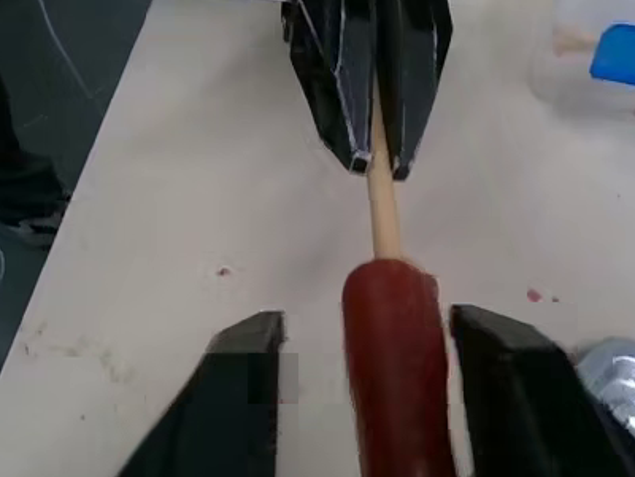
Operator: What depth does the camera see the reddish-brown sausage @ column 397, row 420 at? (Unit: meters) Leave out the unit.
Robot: 0.088
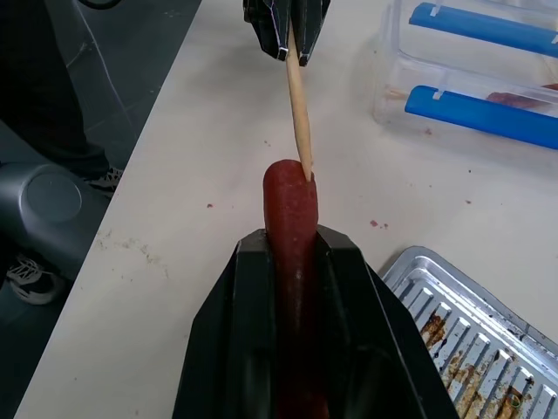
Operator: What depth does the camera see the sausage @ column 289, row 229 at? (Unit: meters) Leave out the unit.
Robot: 0.085
